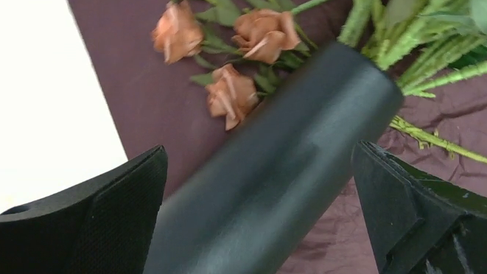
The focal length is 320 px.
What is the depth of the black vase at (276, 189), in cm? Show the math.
Physical size ≈ 7.8 cm
Opposite edges: (223, 146), (315, 221)
Apparent size = √((315 − 223)² + (221 − 146)²) = 119 px
Distance from the camera = focal length × physical size / apparent size = 320 × 7.8 / 119 = 21.0 cm
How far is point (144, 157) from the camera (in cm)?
12.3
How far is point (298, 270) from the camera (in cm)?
27.2
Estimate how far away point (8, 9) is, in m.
0.32
